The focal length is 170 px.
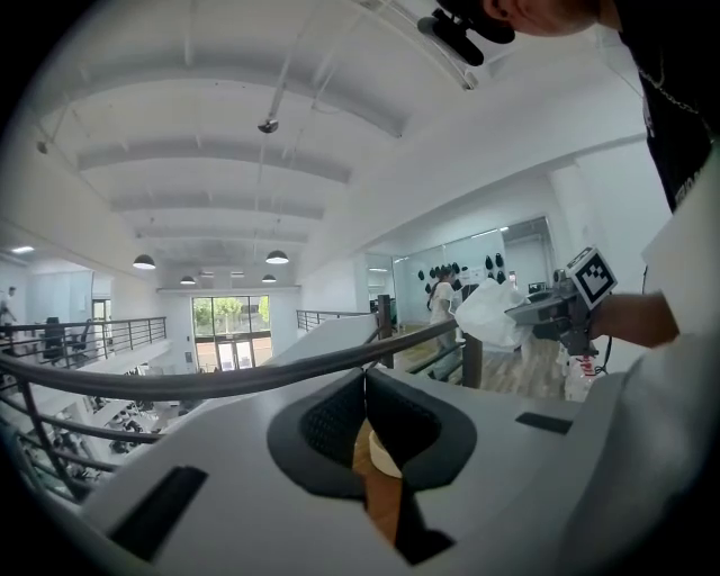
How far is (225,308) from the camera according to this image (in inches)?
224.72

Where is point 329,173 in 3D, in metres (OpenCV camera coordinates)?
(-0.629, -2.215, 2.939)

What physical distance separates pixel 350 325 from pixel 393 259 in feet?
8.601

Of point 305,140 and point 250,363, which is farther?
point 250,363

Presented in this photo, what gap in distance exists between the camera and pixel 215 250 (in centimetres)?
472.3

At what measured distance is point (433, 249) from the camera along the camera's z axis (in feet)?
12.516

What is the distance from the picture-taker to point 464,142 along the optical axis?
1332 millimetres

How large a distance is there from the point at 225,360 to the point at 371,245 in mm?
7499

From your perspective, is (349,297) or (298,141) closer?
(298,141)

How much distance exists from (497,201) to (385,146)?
1.907m

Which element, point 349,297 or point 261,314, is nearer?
point 349,297

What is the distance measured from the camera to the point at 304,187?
332.8 centimetres

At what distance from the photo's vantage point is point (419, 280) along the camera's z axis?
415.1cm

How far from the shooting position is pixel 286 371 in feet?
1.728

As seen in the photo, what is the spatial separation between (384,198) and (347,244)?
1238mm

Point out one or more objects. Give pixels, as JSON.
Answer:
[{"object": "tissue", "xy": [487, 313]}]

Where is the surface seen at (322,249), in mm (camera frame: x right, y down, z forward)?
(-1039, -1007, 4414)

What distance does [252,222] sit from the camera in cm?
402.2
